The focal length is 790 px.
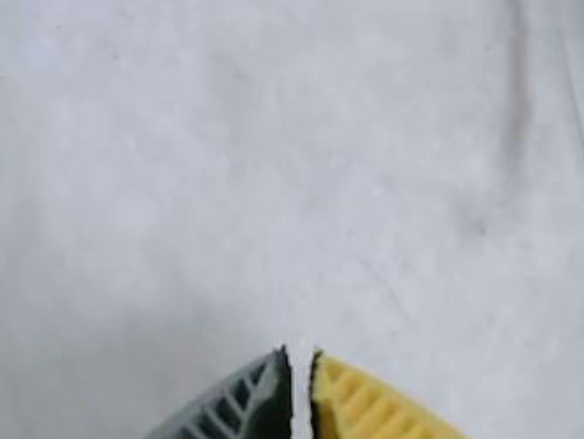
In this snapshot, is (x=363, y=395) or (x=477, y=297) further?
(x=477, y=297)

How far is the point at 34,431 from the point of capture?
0.529 ft

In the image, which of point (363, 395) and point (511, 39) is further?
point (511, 39)

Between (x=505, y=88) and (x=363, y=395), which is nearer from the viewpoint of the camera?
(x=363, y=395)

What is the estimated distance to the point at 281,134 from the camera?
170 millimetres

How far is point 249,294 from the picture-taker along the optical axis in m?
0.162

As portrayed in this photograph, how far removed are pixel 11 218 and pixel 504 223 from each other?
10.3 cm

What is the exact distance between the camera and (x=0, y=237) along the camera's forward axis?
0.563 feet

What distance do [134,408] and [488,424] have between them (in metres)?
0.070

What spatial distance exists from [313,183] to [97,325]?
5.3 centimetres

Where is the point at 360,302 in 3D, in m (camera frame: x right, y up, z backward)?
(0.014, -0.017, -0.159)

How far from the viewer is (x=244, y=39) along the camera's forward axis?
0.177 meters

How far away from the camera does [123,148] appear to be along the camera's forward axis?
17.3 centimetres

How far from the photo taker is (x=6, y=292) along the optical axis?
6.65 inches

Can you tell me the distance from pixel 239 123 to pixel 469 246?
56mm

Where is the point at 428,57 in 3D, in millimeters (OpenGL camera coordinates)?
(30, 35, -170)

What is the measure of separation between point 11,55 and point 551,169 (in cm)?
12.0

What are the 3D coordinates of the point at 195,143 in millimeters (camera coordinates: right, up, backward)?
(-21, 16, -172)

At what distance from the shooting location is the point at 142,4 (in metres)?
0.181

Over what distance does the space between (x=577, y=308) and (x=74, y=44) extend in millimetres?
122

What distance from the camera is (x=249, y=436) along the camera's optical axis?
0.368ft
